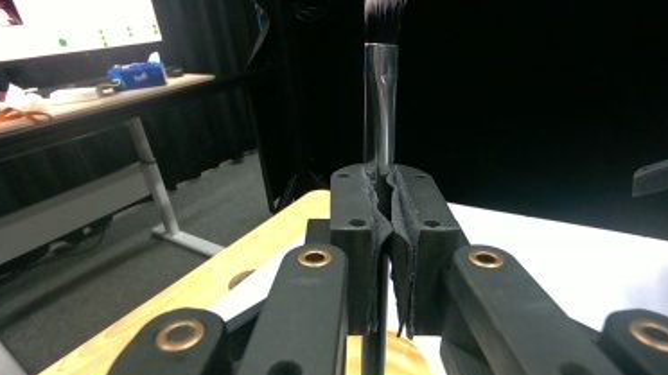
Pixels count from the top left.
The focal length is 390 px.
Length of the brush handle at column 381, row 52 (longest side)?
About 3.6 cm

